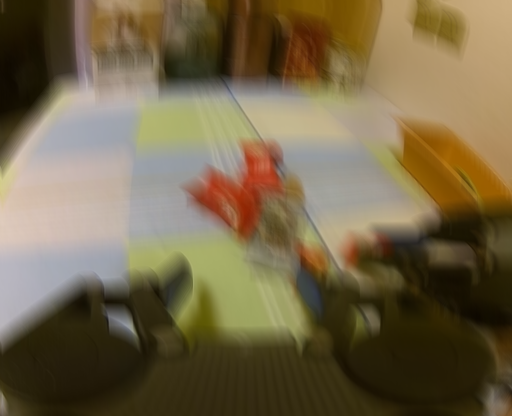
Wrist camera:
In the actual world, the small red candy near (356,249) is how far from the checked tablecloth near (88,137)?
355 mm
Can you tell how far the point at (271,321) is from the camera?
175 mm
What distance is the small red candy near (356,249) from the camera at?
205 mm
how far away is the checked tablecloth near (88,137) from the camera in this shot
296 mm
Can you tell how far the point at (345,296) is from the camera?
86 mm
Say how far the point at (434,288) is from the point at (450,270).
15 mm
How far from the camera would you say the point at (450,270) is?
124 mm
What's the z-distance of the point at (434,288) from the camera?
127 mm
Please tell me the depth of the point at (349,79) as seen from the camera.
579 mm
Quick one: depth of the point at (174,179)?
266 mm
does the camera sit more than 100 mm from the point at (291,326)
yes
